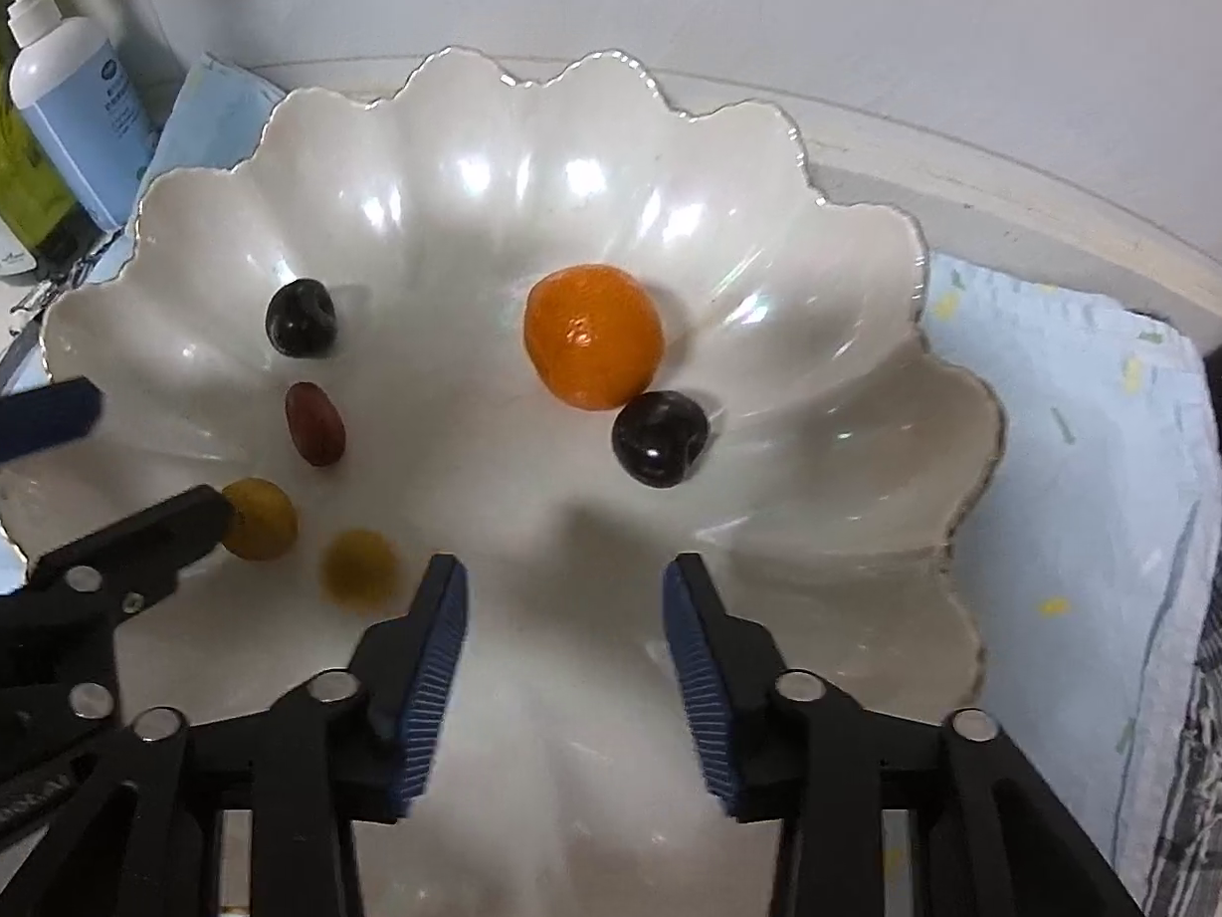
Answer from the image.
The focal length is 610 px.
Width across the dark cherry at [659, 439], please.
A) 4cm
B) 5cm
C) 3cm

C)

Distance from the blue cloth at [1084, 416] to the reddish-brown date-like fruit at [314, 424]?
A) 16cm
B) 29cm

B)

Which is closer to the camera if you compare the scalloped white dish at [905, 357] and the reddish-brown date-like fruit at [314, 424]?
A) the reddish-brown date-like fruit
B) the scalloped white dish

B)

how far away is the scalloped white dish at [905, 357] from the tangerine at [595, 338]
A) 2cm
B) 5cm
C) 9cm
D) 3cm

C)

